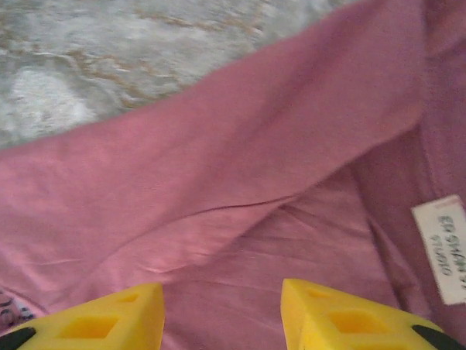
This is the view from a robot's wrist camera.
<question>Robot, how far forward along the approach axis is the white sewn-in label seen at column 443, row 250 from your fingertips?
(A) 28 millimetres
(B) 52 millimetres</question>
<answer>(A)</answer>
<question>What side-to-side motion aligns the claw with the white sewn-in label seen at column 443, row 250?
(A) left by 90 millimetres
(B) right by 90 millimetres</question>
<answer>(B)</answer>
